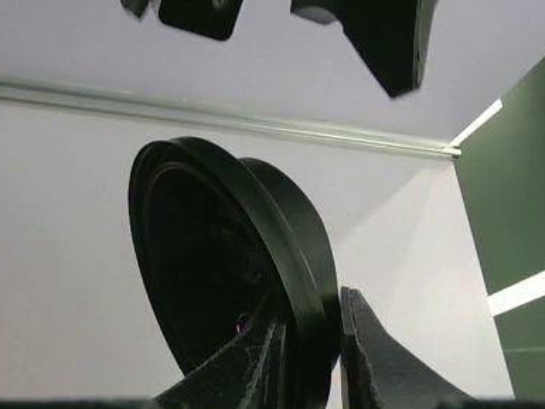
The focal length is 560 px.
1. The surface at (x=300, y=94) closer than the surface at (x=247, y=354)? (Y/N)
N
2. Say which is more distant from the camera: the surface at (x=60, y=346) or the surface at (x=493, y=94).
The surface at (x=493, y=94), it's more distant.
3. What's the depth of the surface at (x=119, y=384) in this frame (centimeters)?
Close to 71.5 cm.
